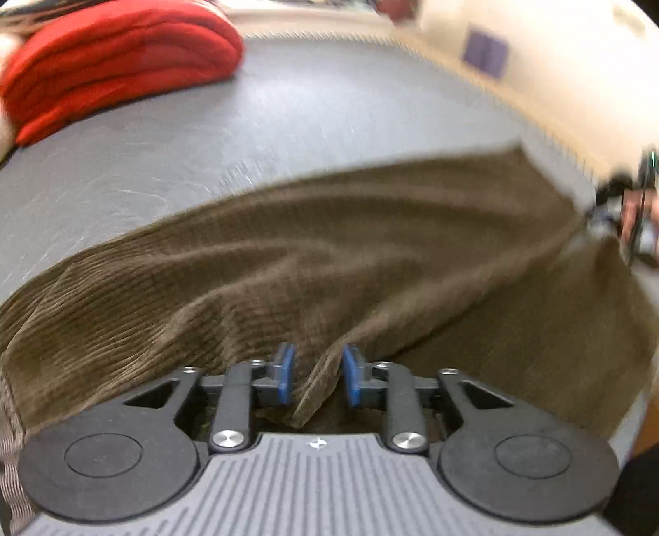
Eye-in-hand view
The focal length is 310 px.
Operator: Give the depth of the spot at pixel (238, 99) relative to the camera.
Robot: That's 50.8 centimetres.
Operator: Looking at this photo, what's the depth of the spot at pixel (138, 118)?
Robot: 45.2 centimetres, roughly.
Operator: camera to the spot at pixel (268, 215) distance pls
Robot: I'd say 28.0 centimetres.
